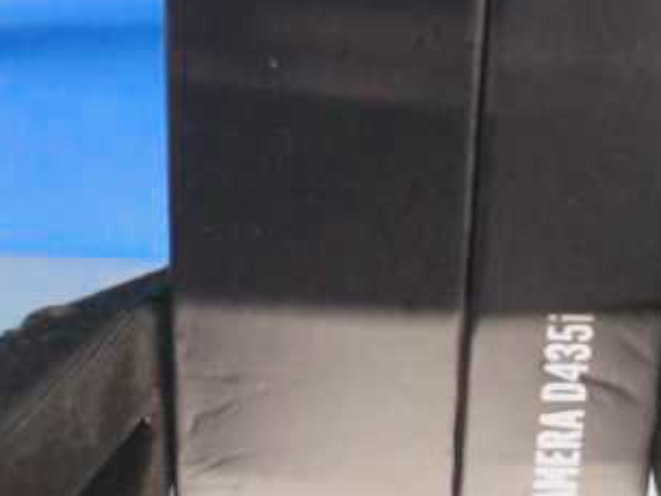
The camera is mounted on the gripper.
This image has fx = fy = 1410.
<question>Range to point (297, 254)? Roughly is fine. Tell me briefly.</question>
<answer>Roughly 14 cm from the viewpoint.</answer>
<question>From where this photo was taken, how far away is point (577, 241)? Roughly is fine. Answer in a sentence.</question>
<answer>The camera is 14 cm from point (577, 241).</answer>
<question>Give me the range from the camera to the black box at (451, 202). Roughly is fine. Tell me briefly.</question>
<answer>Around 13 cm.</answer>
<question>How far into the scene is point (261, 53), counting from the camera? Roughly is fine. Answer in a sentence.</question>
<answer>I'd say 13 cm.</answer>
<question>Can you tell how far point (629, 282) is from the camera? Roughly is fine. Answer in a sentence.</question>
<answer>I'd say 14 cm.</answer>
<question>Estimate the camera's range to point (540, 380). Roughly is fine. Tell me briefly.</question>
<answer>Estimated at 14 cm.</answer>
<question>Depth reading at point (506, 250)? Roughly is fine. Tell me briefly.</question>
<answer>14 cm from the camera.</answer>
